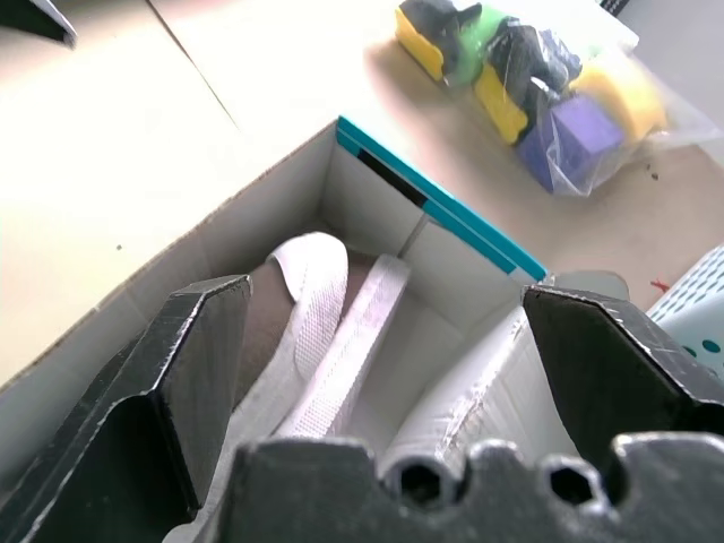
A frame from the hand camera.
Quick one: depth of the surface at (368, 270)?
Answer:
Maybe 24.3 centimetres.
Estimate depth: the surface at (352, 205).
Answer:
Approximately 25.5 centimetres.
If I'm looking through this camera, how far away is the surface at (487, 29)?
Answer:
36.1 centimetres from the camera.
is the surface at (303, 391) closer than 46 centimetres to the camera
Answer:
yep
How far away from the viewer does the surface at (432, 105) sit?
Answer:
39.0 centimetres from the camera.
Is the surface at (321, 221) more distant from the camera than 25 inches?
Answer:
nope
